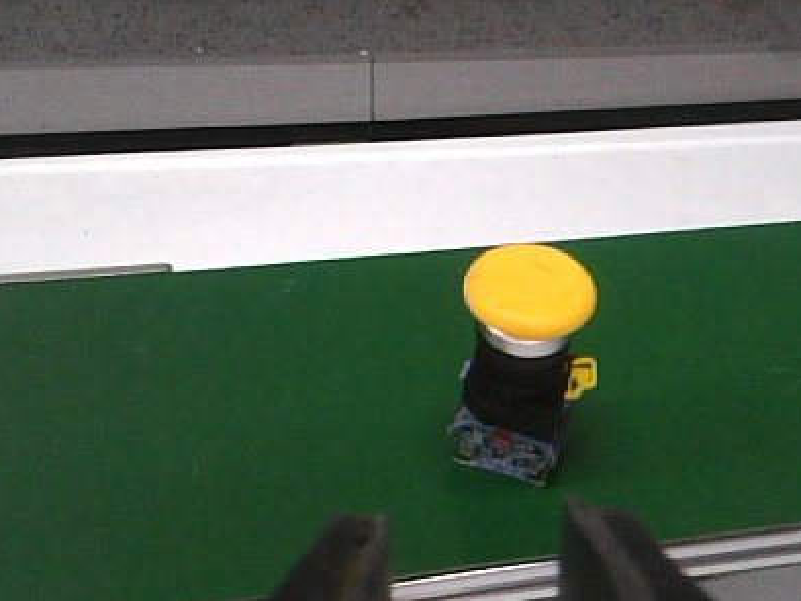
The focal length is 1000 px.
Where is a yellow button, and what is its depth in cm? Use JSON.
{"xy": [532, 293], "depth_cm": 28.6}
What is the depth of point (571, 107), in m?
0.603
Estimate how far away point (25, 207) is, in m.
0.518
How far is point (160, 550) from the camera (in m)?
0.304
